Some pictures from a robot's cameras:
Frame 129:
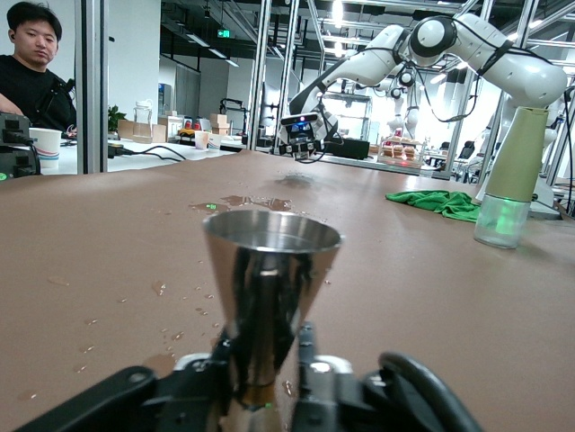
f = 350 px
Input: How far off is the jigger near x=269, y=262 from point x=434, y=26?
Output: 98.6 centimeters
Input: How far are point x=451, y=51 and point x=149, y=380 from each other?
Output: 106.6 centimeters
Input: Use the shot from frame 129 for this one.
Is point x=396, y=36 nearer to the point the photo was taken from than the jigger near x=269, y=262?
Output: No
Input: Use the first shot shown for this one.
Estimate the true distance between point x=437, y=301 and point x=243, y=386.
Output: 28.4 centimeters
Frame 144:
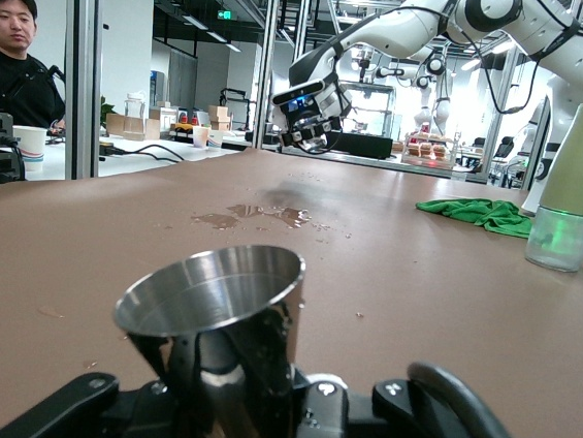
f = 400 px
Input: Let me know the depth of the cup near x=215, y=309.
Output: 13.4 centimeters
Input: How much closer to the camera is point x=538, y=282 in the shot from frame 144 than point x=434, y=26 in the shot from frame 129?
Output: 35.4 centimeters
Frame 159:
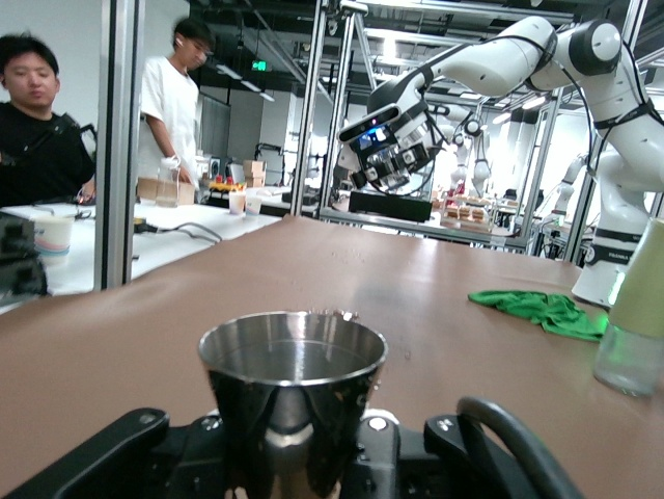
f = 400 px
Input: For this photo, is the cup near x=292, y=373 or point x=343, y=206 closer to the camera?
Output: The cup near x=292, y=373
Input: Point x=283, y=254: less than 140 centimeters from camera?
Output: Yes
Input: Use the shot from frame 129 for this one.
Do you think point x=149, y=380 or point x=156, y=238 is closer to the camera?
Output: Point x=149, y=380
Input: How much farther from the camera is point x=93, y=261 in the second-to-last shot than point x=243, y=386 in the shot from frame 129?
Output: 25.9 centimeters
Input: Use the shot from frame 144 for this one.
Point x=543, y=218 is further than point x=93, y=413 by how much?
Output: 49.6 centimeters
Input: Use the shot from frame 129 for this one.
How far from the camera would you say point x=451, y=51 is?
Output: 92.1 centimeters
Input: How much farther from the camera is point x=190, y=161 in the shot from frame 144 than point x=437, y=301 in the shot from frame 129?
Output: 81.5 centimeters
